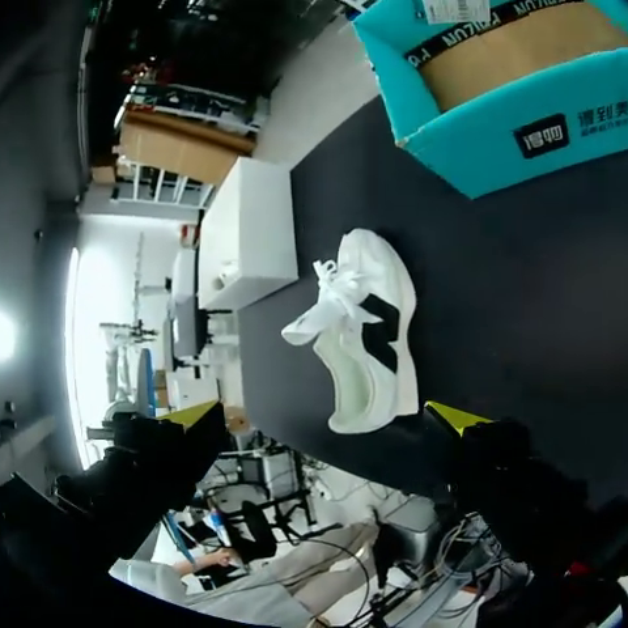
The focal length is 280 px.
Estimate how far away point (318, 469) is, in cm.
178.8
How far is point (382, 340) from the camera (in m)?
0.34
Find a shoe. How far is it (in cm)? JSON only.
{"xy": [356, 323], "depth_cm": 34.0}
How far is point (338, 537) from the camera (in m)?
1.10
